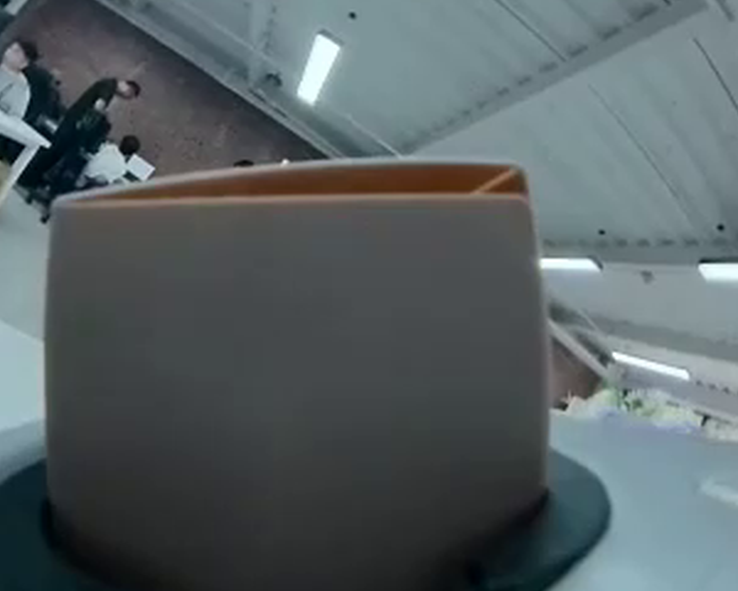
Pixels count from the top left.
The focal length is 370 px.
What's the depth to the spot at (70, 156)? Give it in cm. The spot at (70, 156) sits about 263.6 centimetres away.
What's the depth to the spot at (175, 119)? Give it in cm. The spot at (175, 119) sits about 376.6 centimetres away.
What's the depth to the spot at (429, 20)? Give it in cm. The spot at (429, 20) sits about 211.8 centimetres away.
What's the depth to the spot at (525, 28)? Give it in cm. The spot at (525, 28) sits about 183.5 centimetres away.
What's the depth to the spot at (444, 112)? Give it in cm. The spot at (444, 112) sits about 306.3 centimetres away.
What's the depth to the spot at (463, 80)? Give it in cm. The spot at (463, 80) sits about 255.1 centimetres away.
